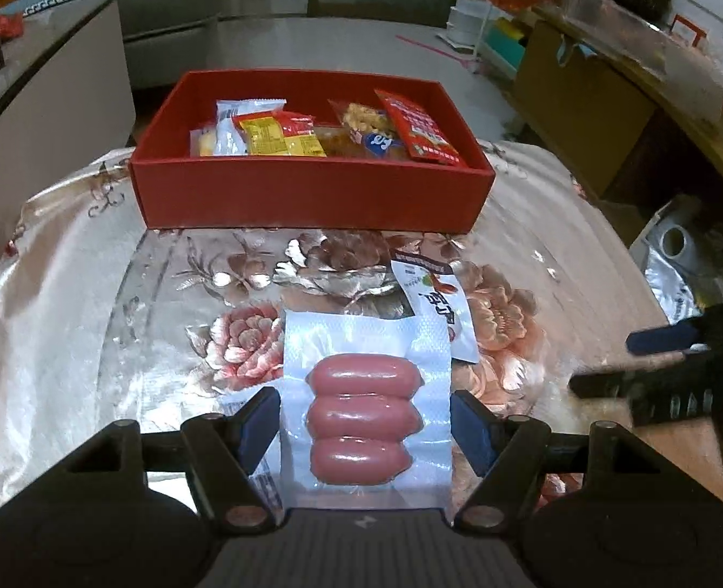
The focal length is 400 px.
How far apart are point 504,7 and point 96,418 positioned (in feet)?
4.28

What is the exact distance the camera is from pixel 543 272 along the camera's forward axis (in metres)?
0.34

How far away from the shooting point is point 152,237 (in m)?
0.30

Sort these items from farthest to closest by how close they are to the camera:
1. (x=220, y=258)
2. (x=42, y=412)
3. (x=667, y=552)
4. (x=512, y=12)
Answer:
(x=512, y=12) → (x=220, y=258) → (x=42, y=412) → (x=667, y=552)

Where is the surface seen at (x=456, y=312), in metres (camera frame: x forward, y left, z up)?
(0.285, -0.069, -0.014)

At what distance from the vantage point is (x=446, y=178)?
295 mm

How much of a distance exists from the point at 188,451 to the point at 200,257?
238mm

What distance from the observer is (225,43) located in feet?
4.02

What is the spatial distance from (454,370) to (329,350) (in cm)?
14.0

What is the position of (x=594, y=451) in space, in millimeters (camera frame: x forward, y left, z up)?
(73, -52, -35)

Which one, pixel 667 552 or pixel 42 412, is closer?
pixel 667 552

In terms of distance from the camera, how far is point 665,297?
0.50 meters

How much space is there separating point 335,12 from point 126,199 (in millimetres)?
1709

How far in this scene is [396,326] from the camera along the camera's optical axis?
16.0cm

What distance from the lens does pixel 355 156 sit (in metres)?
0.33

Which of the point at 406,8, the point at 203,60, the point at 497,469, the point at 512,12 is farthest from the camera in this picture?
the point at 406,8

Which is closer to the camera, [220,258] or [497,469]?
[497,469]

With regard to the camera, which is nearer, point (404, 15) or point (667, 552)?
point (667, 552)

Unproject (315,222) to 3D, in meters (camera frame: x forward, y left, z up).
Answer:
(0.320, 0.037, 0.057)

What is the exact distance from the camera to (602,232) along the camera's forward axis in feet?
1.29

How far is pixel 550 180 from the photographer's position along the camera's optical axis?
43.3cm

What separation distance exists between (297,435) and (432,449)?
1.96 inches
